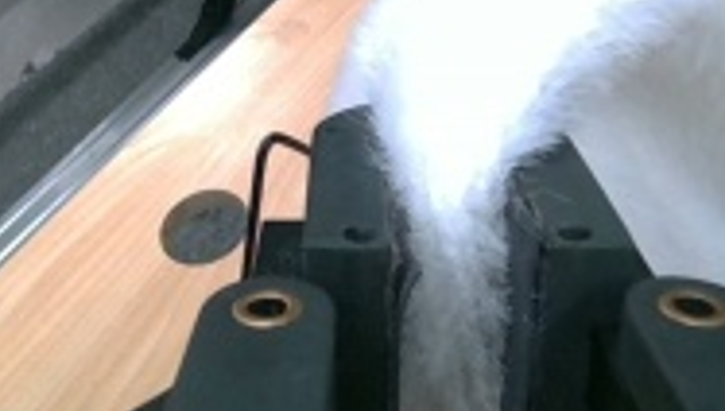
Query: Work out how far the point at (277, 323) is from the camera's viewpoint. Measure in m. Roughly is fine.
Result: 0.07
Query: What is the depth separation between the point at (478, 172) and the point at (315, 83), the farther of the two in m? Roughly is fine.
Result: 0.42
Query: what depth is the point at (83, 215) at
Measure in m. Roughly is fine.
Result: 0.48
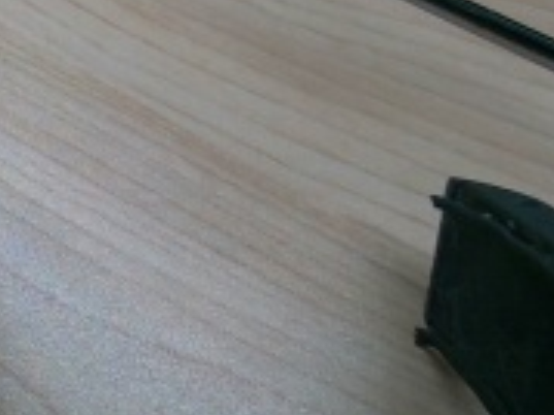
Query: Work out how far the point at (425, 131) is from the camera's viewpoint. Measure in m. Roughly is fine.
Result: 0.13
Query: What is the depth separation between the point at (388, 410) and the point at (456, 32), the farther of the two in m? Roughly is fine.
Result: 0.04
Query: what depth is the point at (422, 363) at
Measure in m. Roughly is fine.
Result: 0.11
